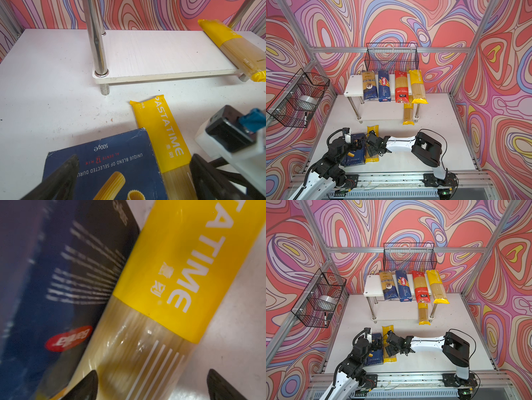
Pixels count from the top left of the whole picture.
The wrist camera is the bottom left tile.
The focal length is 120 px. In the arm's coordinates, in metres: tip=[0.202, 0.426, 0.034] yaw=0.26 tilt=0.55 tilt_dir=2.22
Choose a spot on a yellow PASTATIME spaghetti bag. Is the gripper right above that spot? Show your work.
Yellow PASTATIME spaghetti bag: pixel (171, 274)
Spot straight below the gripper: (149, 376)
Offset right in the image ≈ 0.018 m
Offset up in the image ≈ 0.072 m
Image right, in the arm's axes = (cos(yaw), sin(yaw)) = (cos(0.26), sin(0.26)) = (0.966, 0.257)
Image up, in the arm's axes = (-sin(yaw), cos(yaw)) = (-0.257, 0.966)
Move = offset right × image right + offset up × image up = 0.018 × (0.966, 0.257) + 0.072 × (-0.257, 0.966) = (-0.001, 0.074) m
Target = tip + move = (0.202, 0.426) + (-0.001, 0.074) = (0.201, 0.500) m
Length of the move = √((-0.001)² + 0.074²) = 0.074 m
Lined up (within 0.02 m)? 0.074 ≥ 0.02, so no
